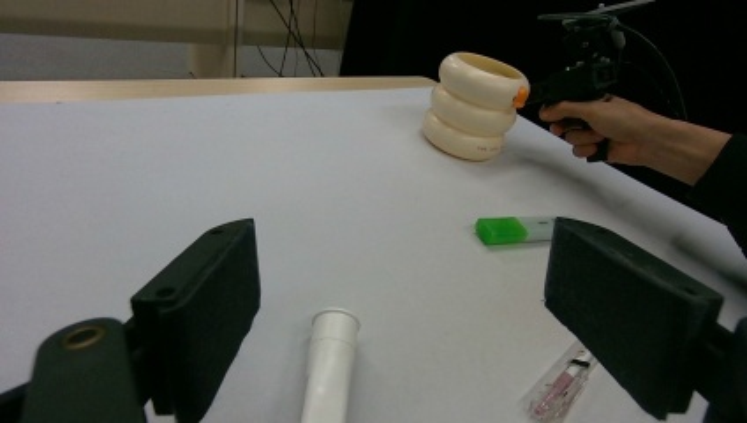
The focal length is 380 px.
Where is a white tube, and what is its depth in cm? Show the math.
Position in the image: (335, 325)
Edges: (307, 363), (351, 369)
Span in the image = sqrt((351 - 307)^2 + (369 - 363)^2) = 44 px
True span: about 2.1 cm
Depth = focal length * true span / span in the image = 380 * 2.1 / 44 = 18.1 cm
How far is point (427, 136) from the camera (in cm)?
45.9
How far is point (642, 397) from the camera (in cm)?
7.2
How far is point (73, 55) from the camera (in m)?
1.791
